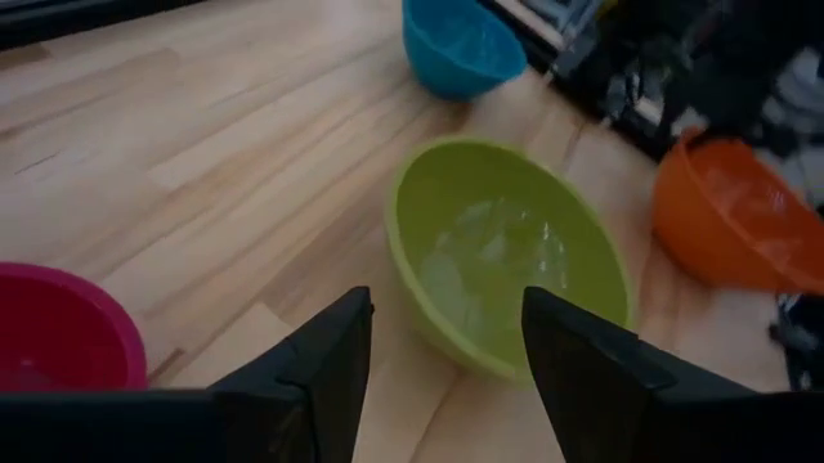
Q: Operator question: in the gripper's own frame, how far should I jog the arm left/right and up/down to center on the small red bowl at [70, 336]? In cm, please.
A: To center the small red bowl at [70, 336] on the tool axis, the gripper moves 17.1cm left and 5.4cm down.
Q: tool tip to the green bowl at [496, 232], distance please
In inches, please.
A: 9.7in away.
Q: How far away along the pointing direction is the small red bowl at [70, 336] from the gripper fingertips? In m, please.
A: About 0.067m.
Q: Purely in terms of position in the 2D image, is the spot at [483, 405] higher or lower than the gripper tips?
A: The spot at [483, 405] is lower in the 2D image.
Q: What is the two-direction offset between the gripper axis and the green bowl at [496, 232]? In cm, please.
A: Aligning the claw with the green bowl at [496, 232] in the tool frame takes 5.7cm right and 6.1cm down.
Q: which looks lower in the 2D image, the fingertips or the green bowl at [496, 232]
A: The fingertips are lower in the 2D image.
